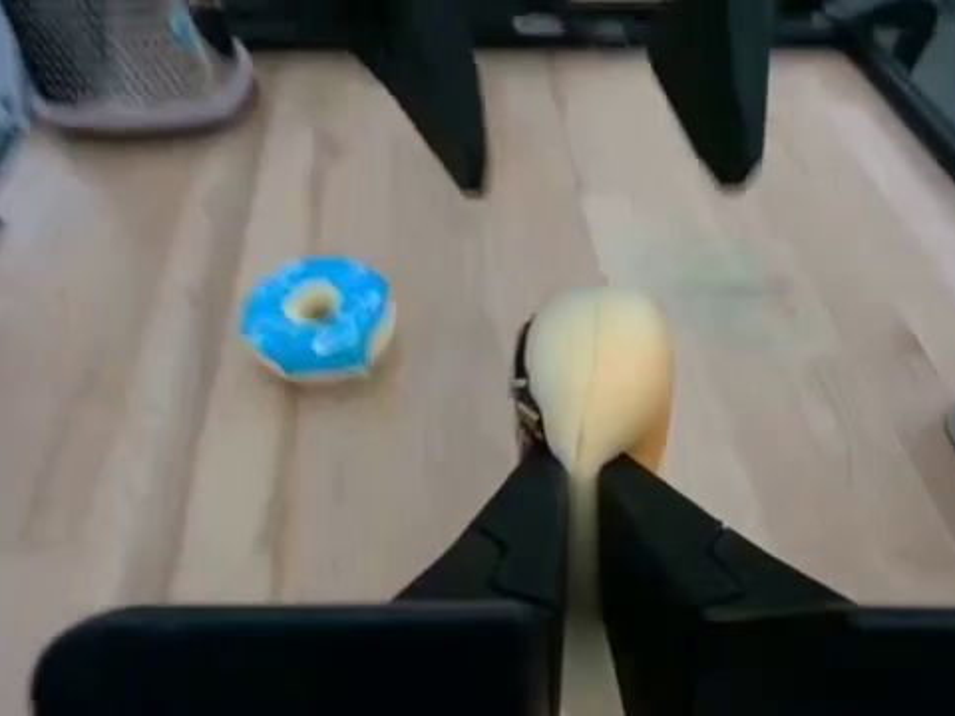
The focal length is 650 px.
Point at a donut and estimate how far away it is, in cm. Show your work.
Position in the image: (319, 311)
Edge pixels: (241, 319), (394, 319)
Size in the image = 394 - 241 = 153 px
Real size: about 8.1 cm
Depth = focal length * real size / size in the image = 650 * 8.1 / 153 = 34.4 cm
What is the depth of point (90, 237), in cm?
42.0
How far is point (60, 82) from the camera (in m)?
0.46
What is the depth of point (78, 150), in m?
0.47
